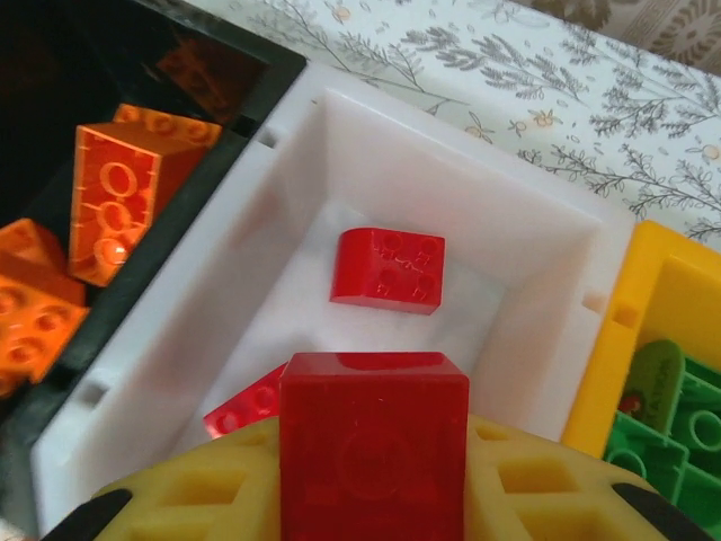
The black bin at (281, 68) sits 148 mm from the camera.
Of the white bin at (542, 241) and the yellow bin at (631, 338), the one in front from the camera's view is the yellow bin.
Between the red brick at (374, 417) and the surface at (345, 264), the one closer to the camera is the red brick at (374, 417).
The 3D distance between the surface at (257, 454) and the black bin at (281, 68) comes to 125 mm.
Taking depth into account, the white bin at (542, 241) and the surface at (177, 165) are 142 mm apart.
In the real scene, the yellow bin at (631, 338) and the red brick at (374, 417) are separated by 96 mm, point to point.
